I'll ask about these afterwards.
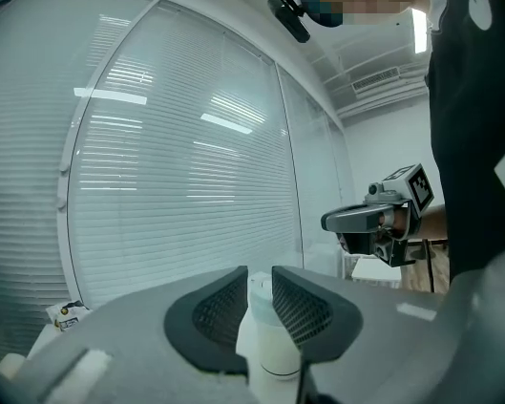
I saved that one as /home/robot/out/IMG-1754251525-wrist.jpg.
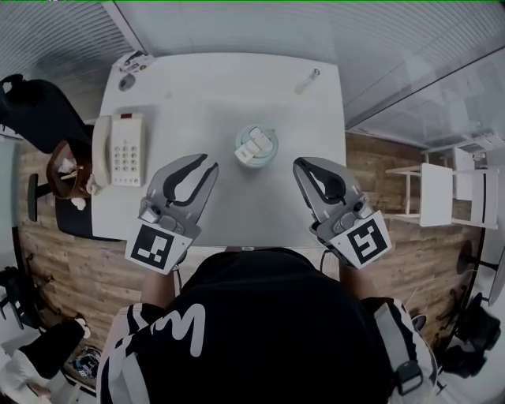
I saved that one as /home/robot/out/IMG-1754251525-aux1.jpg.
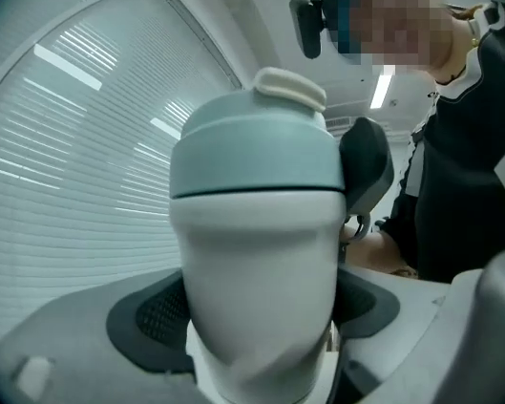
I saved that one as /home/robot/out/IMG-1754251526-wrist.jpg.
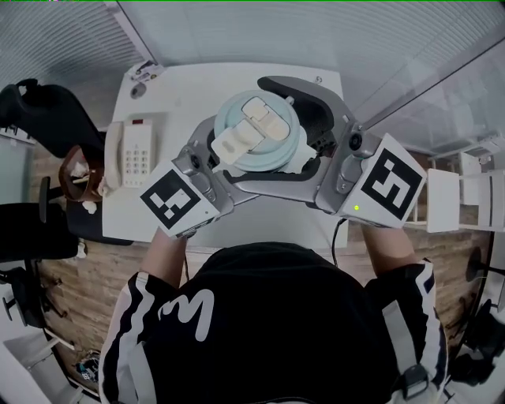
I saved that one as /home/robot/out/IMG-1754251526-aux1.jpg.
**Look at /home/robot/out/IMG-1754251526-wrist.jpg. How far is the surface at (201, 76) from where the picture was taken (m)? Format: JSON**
{"result_m": 0.64}

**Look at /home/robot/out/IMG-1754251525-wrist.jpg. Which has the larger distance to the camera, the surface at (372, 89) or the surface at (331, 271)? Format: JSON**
{"result": "surface at (372, 89)"}

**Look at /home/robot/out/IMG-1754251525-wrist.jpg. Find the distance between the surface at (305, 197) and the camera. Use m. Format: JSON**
{"result_m": 1.02}

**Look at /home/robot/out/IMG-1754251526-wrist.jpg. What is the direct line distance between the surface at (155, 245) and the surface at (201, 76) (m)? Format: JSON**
{"result_m": 0.89}

